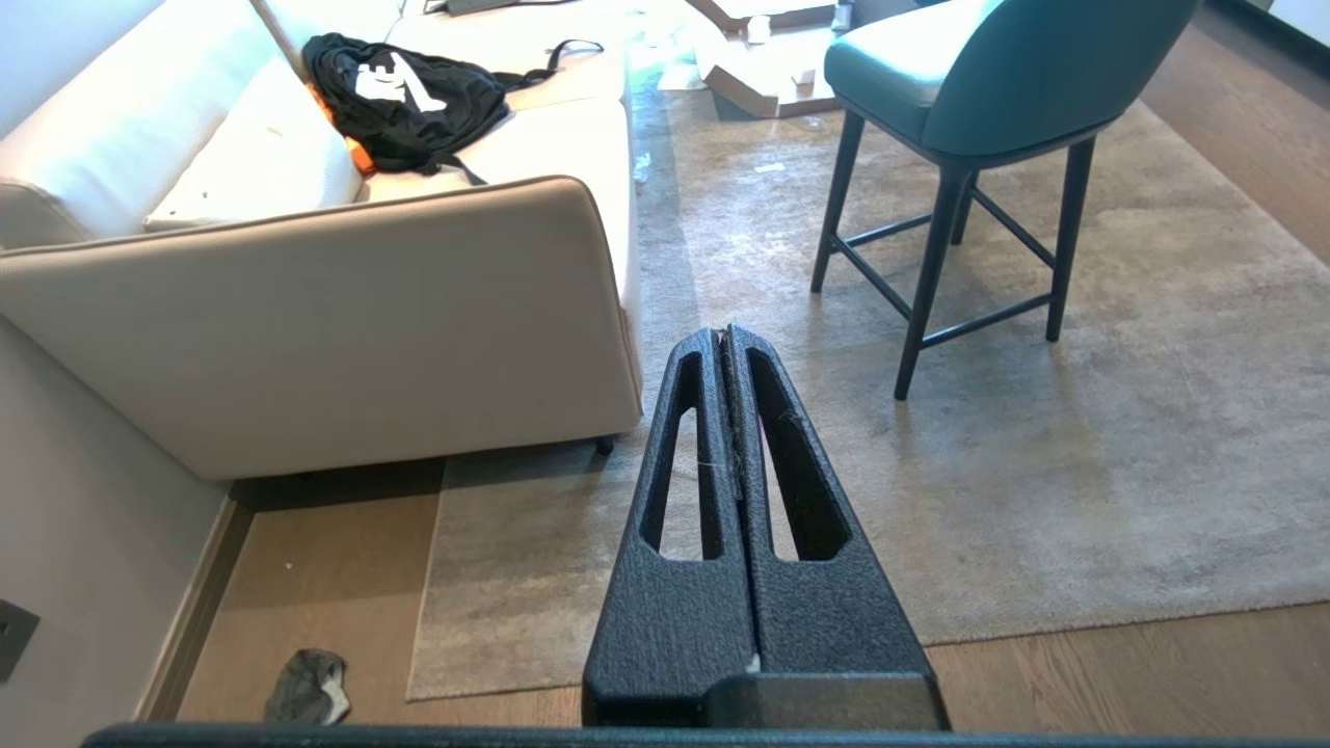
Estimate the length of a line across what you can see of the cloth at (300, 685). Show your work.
Actual size ≈ 11.3 cm
Edges: (274, 685), (345, 687)
Size in pixels = √((345 − 274)² + (687 − 685)²) = 71 px
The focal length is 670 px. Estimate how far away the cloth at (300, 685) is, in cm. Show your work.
Depth = focal length × actual size ÷ size in pixels = 670 × 11.3 ÷ 71 = 106.6 cm
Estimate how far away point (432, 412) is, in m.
1.15
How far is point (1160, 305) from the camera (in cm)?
146.9
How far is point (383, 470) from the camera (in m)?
1.41
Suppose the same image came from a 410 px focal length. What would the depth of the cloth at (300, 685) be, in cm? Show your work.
Depth = focal length × actual size ÷ size in pixels = 410 × 11.3 ÷ 71 = 65.3 cm
